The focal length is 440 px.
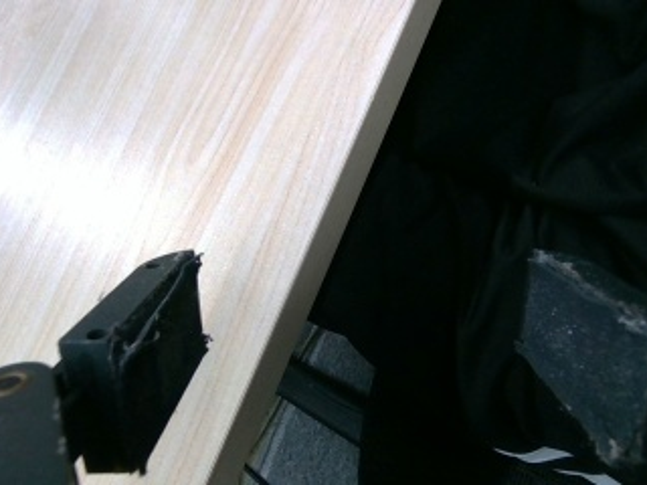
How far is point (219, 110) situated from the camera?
17.2 centimetres

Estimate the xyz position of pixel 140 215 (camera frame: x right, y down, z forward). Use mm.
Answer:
(-73, -11, 174)

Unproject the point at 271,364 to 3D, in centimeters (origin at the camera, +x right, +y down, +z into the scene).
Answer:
(-1.6, 3.9, 13.8)

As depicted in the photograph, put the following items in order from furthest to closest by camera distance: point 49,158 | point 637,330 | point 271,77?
point 49,158 → point 271,77 → point 637,330

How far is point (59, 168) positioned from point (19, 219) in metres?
0.03

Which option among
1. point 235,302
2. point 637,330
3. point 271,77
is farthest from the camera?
point 271,77

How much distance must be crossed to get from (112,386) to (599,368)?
3.02 inches

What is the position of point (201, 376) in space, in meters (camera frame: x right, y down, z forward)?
(-0.039, 0.043, 0.139)

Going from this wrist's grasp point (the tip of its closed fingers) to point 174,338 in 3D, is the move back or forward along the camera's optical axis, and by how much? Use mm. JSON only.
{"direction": "back", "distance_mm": 29}

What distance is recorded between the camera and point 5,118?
25.0 cm

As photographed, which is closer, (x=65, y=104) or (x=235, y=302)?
(x=235, y=302)

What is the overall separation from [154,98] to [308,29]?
7.6 centimetres

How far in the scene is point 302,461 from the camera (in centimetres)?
73.3

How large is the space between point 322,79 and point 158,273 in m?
0.10

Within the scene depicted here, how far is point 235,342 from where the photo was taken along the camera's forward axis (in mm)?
138

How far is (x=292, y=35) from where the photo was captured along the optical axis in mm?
167

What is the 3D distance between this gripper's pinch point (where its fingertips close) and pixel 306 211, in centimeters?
3.6

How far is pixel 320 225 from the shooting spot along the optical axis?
0.14m

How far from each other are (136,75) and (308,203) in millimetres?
122

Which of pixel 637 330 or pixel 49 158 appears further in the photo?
pixel 49 158

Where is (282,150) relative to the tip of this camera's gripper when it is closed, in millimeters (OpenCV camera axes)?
(-25, -39, 39)

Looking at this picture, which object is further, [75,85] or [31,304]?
[75,85]

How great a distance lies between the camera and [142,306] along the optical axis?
7.4 cm

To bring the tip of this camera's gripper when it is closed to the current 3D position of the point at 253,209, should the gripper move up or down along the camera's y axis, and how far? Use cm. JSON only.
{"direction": "up", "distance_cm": 1.9}

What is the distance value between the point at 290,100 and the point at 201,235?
58mm

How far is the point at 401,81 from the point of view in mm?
154

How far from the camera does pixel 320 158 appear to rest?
0.14m
